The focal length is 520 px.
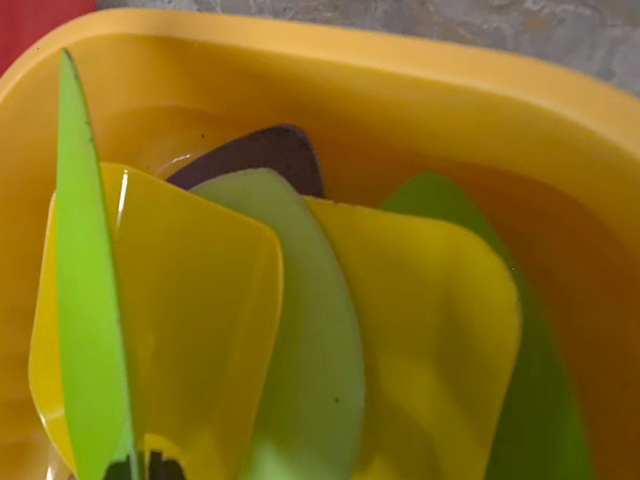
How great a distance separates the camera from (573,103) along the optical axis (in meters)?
0.08

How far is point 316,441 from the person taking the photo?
0.381 feet

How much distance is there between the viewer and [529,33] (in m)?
0.15

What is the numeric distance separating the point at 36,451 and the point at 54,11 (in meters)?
0.15

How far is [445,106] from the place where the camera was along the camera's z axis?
9.3 centimetres

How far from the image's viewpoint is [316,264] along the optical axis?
0.369ft

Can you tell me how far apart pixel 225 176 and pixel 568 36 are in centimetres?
8.8

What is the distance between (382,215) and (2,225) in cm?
10.2

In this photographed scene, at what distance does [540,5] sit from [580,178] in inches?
2.93

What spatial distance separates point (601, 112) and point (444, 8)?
0.09 meters

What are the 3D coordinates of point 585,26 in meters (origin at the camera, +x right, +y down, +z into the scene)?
(0.059, -0.048, 0.146)

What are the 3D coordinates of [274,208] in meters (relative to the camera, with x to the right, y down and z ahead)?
(-0.011, -0.007, 0.116)

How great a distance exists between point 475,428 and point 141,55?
0.09 meters

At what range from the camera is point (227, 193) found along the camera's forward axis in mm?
120

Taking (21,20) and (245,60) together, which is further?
(21,20)

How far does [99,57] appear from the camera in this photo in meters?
0.11

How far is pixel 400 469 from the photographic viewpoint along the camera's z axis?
4.48 inches

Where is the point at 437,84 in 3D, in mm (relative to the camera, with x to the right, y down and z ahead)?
(16, -22, 88)

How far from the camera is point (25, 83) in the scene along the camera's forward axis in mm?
116
